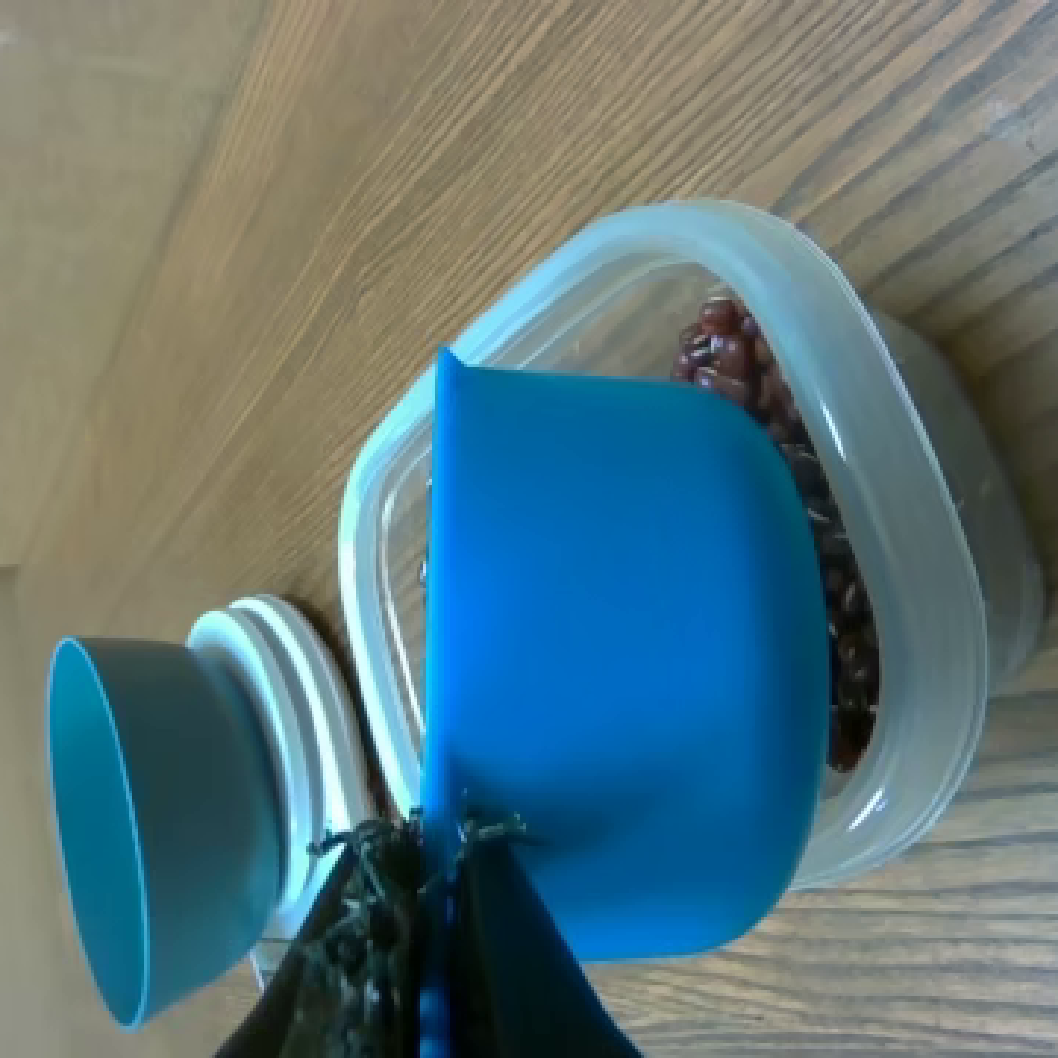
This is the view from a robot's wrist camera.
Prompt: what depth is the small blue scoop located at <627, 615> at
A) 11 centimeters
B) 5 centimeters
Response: A)

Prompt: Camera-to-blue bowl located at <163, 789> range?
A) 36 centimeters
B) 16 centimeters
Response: A)

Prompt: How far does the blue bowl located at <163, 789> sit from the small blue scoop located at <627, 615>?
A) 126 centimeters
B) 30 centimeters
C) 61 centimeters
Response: B)

